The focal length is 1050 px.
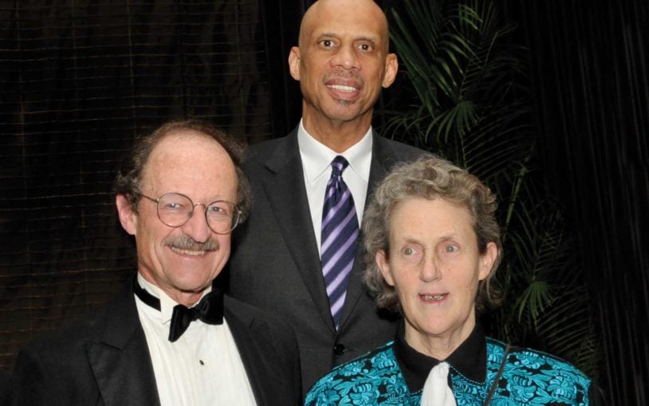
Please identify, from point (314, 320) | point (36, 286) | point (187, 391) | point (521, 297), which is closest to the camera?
point (187, 391)

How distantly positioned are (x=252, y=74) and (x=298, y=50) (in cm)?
196

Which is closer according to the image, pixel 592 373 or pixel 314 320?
pixel 314 320

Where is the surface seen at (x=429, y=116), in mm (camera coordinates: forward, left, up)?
(4516, -450, 373)

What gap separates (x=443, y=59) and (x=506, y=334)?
3.98ft

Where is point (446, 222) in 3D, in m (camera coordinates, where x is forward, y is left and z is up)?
(2.57, -0.30, -0.05)

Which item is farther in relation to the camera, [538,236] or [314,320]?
[538,236]

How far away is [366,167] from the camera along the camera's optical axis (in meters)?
3.31

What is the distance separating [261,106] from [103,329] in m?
3.08

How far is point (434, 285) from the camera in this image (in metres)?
2.53

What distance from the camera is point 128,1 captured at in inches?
208

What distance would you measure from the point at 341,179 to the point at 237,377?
0.87 metres

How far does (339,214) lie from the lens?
3195mm

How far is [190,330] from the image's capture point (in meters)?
2.58

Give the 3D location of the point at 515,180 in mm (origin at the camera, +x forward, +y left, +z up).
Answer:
(4602, -834, 98)

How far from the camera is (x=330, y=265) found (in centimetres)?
316

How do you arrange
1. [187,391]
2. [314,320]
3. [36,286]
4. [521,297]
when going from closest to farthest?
[187,391], [314,320], [521,297], [36,286]

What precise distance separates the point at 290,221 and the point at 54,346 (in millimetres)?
1018

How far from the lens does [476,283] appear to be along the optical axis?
2.60 metres

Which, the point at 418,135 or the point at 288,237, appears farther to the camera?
the point at 418,135

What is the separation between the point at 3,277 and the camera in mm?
5102

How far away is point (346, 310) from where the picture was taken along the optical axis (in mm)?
3092

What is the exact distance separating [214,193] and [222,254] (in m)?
0.16
